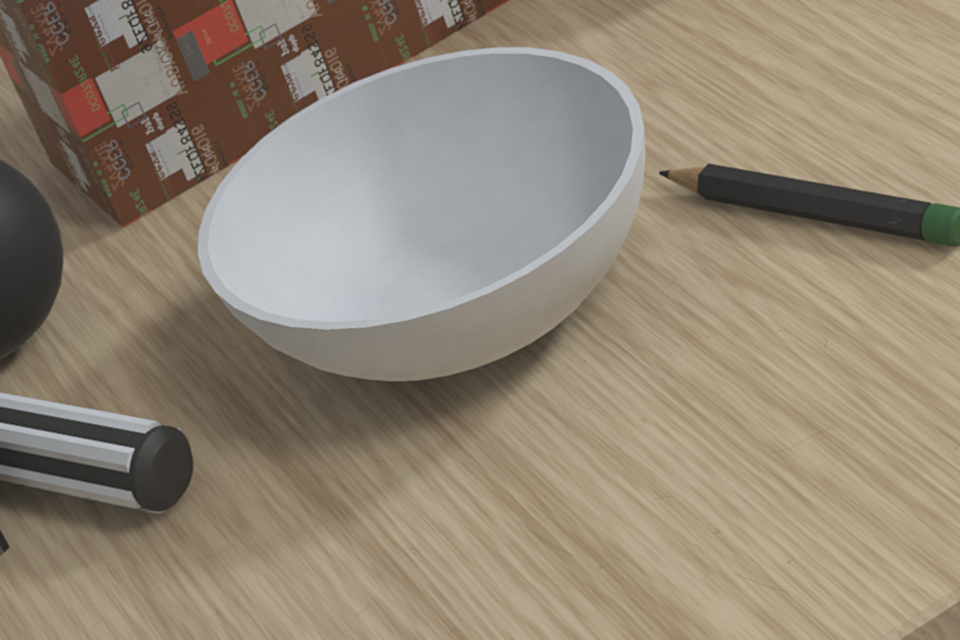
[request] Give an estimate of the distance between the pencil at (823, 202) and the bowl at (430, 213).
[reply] 12.2cm
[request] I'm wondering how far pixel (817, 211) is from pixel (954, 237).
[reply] 4.2cm
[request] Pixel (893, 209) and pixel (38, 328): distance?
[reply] 25.9cm
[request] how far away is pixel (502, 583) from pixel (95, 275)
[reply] 22.4cm
